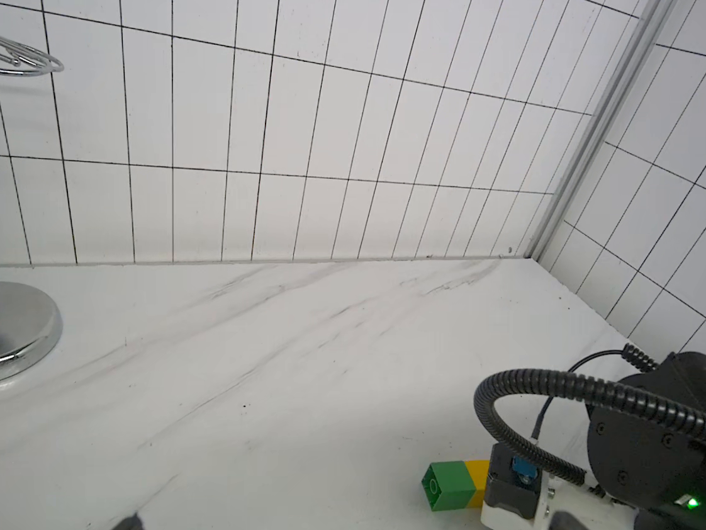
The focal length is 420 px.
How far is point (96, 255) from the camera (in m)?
0.605
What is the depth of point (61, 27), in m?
0.461
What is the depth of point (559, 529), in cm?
8.4
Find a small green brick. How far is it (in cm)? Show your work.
Pixel: (448, 482)
Endpoints: (423, 487), (473, 483)
Size in the image = √((473 - 423)² + (487 - 483)²) = 50 px
Physical size ≈ 4.8 cm
Distance = focal length × physical size / size in the image = 420 × 4.8 / 50 = 40.3 cm
